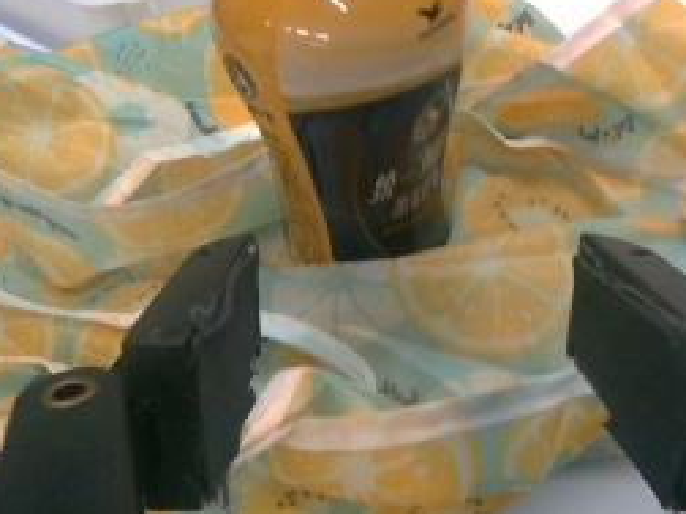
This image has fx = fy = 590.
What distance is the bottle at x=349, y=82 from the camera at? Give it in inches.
4.8 inches
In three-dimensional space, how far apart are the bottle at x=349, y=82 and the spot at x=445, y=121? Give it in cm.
3.6 centimetres
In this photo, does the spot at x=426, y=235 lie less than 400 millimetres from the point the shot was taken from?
Yep
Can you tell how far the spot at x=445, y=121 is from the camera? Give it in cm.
14.9 centimetres
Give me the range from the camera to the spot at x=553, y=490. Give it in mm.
183 millimetres
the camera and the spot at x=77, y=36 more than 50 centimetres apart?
Nope
